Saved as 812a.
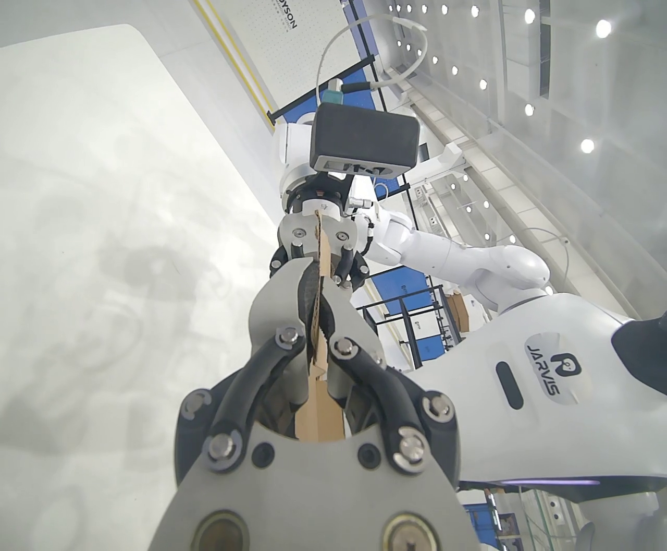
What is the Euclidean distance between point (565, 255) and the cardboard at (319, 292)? Approx. 540.0 centimetres.
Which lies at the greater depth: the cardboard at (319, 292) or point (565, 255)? Point (565, 255).
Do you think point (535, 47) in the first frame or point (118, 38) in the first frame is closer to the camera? Point (118, 38) in the first frame.
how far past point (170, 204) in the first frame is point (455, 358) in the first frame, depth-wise Approx. 8.3 centimetres.
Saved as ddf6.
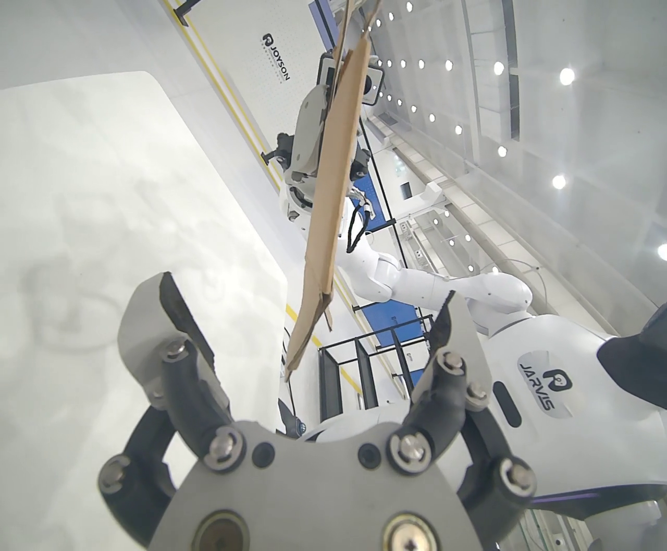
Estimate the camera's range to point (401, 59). Approx. 529.8 centimetres.
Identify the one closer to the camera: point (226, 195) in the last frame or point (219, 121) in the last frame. Point (226, 195) in the last frame.
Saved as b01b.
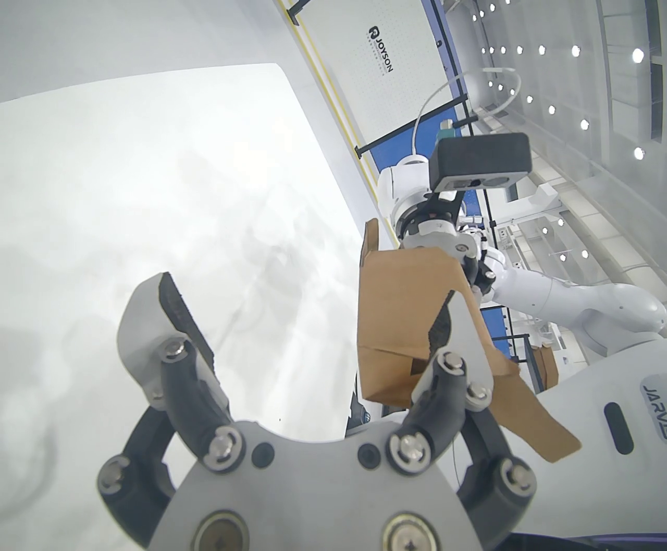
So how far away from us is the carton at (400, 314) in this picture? Approx. 16.6 centimetres.
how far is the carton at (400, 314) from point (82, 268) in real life Approx. 23.9 centimetres.
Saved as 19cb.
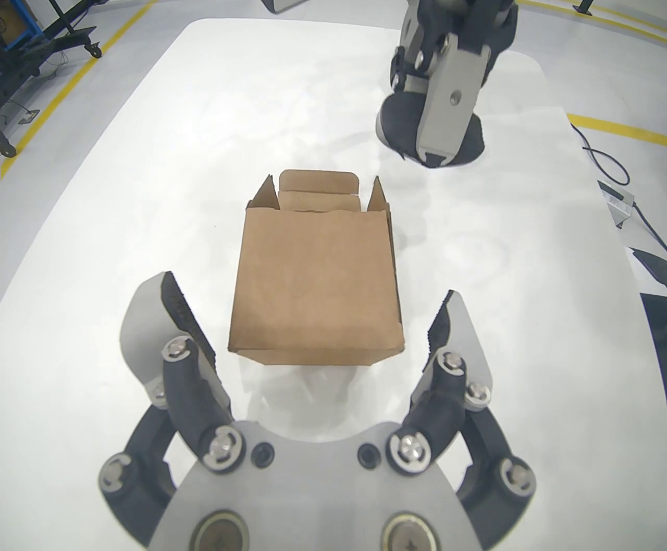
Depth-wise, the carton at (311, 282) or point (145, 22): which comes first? The carton at (311, 282).
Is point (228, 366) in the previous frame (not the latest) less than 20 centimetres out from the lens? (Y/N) N.
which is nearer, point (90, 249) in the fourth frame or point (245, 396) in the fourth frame Point (245, 396) in the fourth frame.
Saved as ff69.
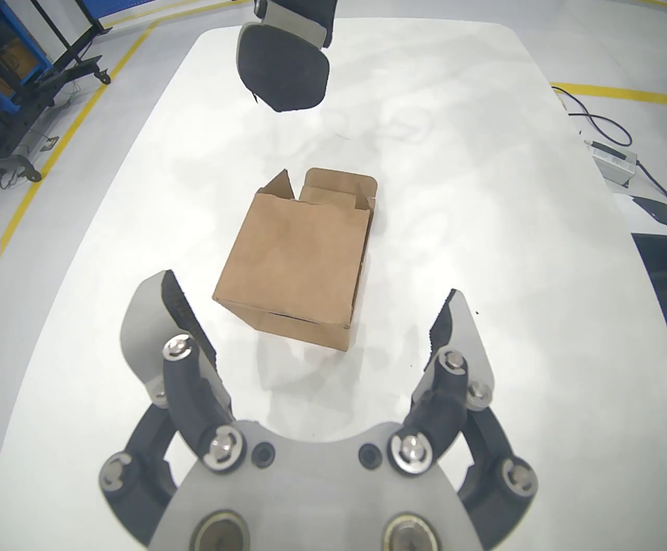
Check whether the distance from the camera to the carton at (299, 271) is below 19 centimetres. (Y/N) Y.
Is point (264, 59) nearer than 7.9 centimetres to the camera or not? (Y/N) N.
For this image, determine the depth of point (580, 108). Approx. 111.7 centimetres.
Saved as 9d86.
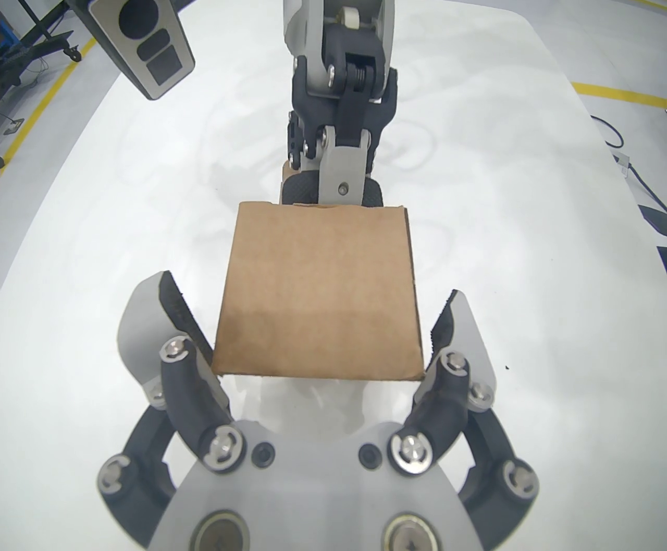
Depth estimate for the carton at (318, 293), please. Approx. 10.3 centimetres.
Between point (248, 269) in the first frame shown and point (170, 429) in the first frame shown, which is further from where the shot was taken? Point (248, 269) in the first frame shown.
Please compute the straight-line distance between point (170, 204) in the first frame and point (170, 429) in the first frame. Approx. 31.2 centimetres.
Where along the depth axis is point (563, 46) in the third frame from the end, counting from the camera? Approx. 149.6 centimetres.
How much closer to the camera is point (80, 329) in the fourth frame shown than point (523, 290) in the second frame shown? 30.9 centimetres.
